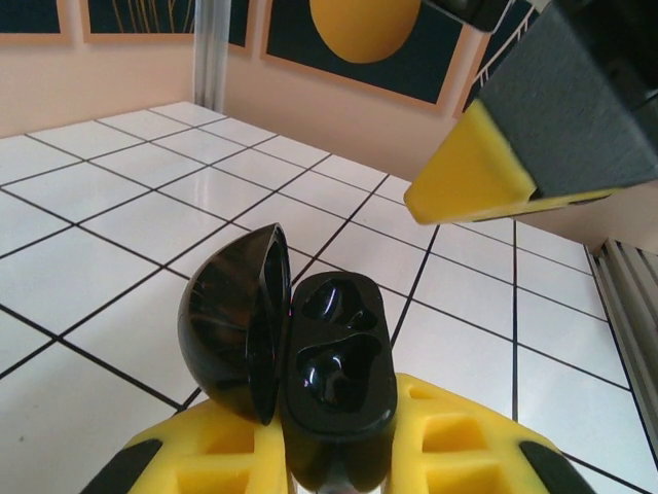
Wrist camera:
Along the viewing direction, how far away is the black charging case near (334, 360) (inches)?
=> 3.0
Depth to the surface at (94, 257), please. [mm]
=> 337
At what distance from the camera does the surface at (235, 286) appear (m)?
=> 0.070
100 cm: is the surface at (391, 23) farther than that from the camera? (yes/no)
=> No.
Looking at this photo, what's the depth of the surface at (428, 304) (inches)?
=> 15.1
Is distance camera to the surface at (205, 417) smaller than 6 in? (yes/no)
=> Yes.
